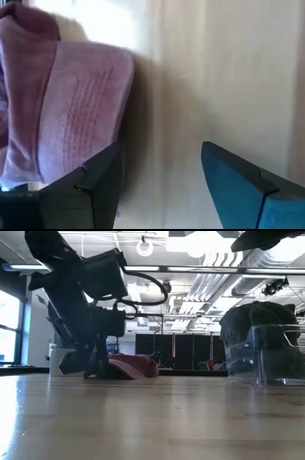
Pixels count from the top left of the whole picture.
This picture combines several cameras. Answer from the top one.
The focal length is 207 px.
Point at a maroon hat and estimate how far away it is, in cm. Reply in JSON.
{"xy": [53, 108], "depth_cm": 15.1}
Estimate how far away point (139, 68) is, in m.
0.150
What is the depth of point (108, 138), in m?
0.126
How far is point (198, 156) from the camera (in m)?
0.124
